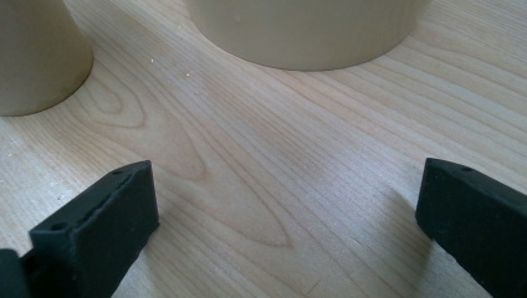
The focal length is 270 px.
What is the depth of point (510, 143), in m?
0.110
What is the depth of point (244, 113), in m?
0.116
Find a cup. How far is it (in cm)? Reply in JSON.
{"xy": [290, 34], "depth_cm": 10.9}
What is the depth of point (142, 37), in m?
0.137
